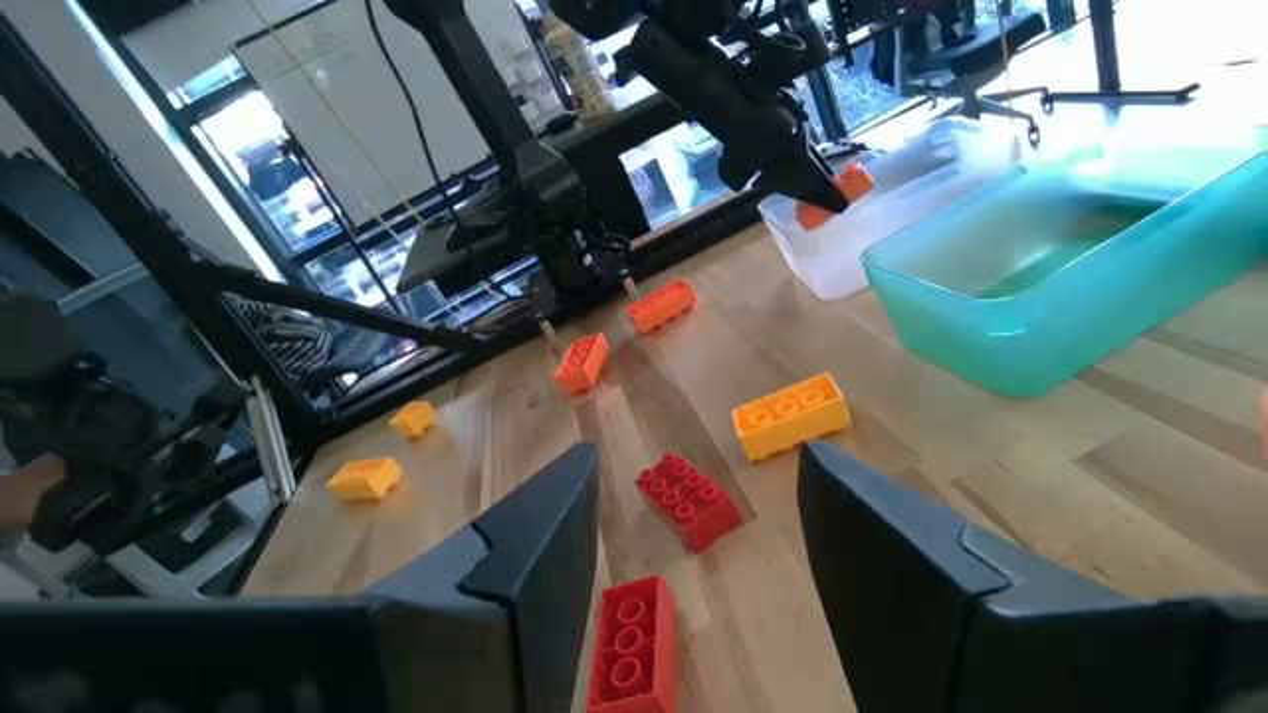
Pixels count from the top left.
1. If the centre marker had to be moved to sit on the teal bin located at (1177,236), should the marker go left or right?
right
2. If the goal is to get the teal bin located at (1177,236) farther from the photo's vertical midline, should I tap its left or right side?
left
